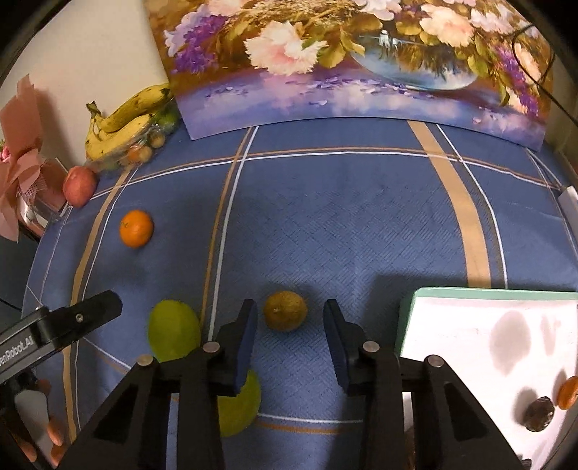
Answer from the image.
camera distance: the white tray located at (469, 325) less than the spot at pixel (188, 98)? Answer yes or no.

Yes

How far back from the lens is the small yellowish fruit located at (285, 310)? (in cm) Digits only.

12.6

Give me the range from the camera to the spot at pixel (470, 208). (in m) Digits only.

0.142

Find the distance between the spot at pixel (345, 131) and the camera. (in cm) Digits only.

21.4

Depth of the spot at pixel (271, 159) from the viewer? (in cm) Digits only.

21.0

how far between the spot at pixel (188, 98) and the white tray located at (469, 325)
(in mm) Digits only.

374

